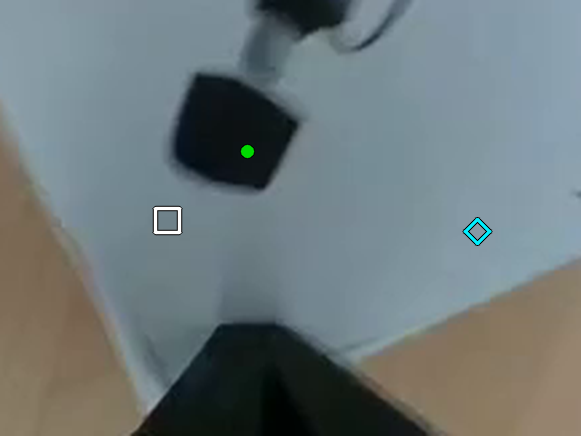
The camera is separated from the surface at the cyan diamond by 10.8cm.
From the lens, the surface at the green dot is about 9.8cm away.
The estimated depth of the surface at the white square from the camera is 9.8cm.
